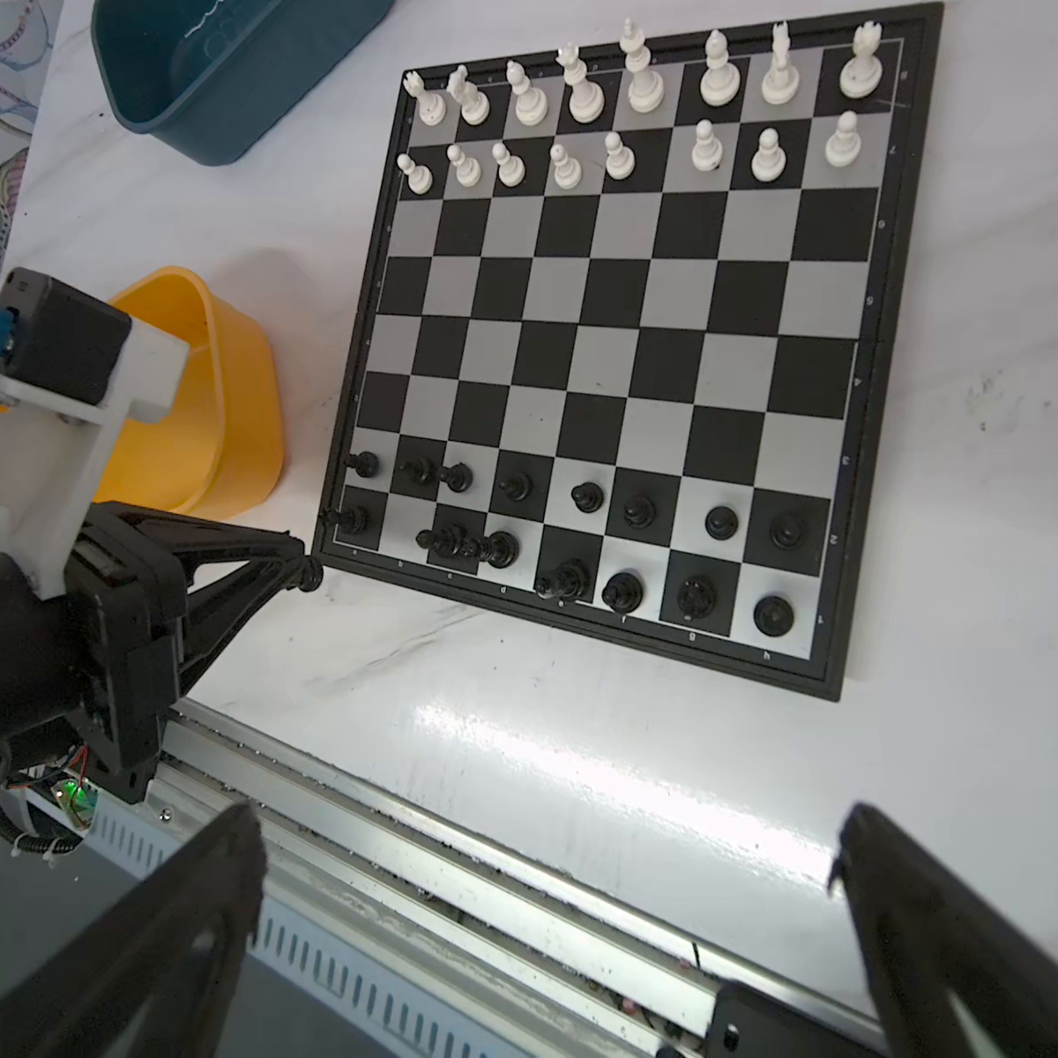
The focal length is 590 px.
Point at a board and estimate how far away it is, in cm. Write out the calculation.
Position in the image: (623, 367)
Edges: (366, 273), (891, 352)
Apparent span = √((891 − 366)² + (352 − 273)²) = 531 px
True span ≈ 31.4 cm
Distance = focal length × true span / apparent span = 590 × 31.4 / 531 = 34.9 cm
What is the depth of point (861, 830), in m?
0.09
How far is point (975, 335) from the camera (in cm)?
28.4
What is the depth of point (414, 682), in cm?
37.6
